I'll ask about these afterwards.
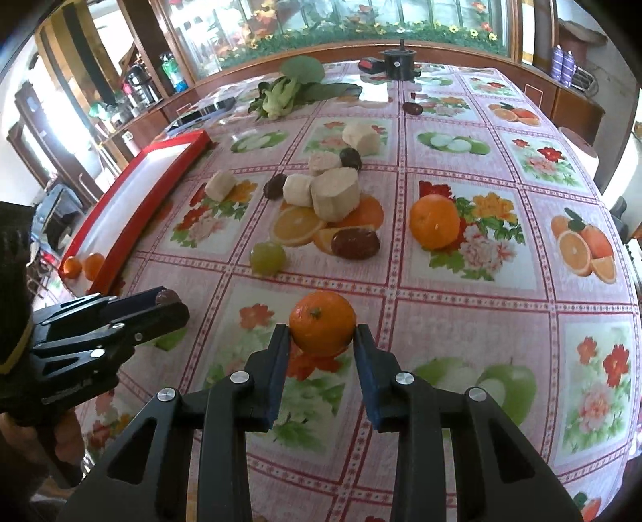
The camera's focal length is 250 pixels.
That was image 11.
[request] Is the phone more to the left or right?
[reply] left
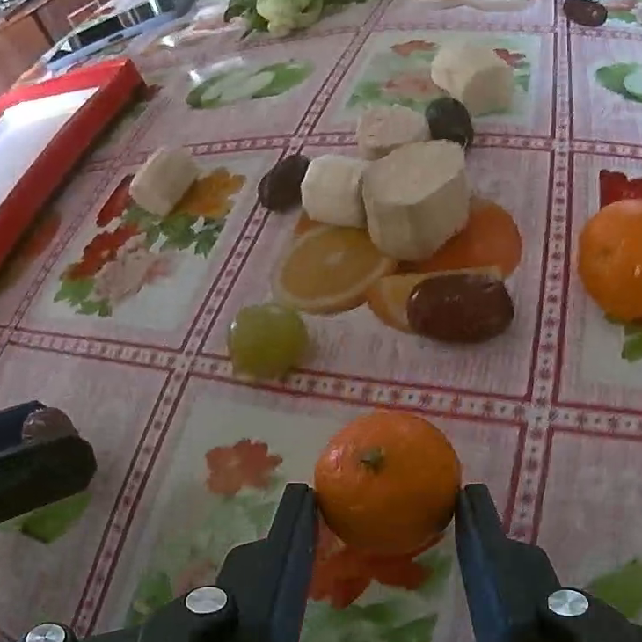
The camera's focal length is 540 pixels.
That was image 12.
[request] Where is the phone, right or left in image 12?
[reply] left
